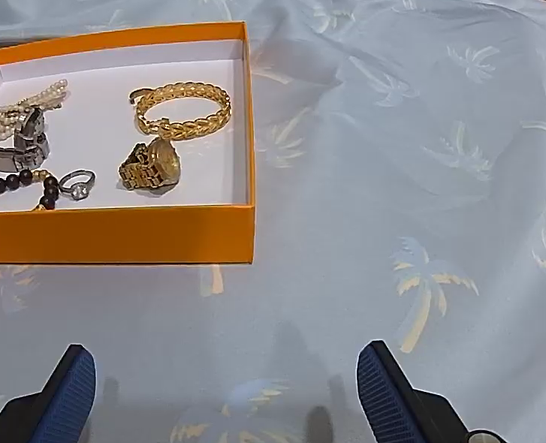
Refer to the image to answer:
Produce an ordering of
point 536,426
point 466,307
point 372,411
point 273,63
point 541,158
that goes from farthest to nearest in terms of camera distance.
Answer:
point 273,63 > point 541,158 > point 466,307 > point 536,426 > point 372,411

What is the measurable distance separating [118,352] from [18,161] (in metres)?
0.14

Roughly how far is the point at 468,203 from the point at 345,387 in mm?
122

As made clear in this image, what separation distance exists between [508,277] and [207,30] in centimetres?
26.0

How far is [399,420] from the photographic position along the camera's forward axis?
87 millimetres

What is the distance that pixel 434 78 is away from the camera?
12.04 inches

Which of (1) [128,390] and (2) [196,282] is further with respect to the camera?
(2) [196,282]

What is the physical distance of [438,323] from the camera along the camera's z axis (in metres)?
0.17

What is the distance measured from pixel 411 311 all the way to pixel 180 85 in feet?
0.67

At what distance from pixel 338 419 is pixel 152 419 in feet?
0.20

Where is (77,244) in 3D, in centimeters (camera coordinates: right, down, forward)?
(-8.0, 0.9, 18.0)

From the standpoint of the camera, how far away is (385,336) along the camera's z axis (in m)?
0.17

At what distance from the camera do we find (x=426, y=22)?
348mm

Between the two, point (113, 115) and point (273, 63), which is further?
point (273, 63)

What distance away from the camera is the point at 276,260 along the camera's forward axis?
19.5 cm

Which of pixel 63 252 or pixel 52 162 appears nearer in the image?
pixel 63 252

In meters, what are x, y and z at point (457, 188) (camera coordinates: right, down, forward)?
(0.097, -0.018, 0.232)

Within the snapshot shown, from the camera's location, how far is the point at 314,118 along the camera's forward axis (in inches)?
10.58

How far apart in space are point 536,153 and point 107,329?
0.814 ft

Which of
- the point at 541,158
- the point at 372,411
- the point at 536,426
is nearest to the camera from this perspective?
the point at 372,411

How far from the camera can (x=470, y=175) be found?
0.784 feet

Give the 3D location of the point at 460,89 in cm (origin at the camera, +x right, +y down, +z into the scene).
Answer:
(13.0, -9.0, 29.5)

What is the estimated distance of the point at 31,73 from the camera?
0.33 meters
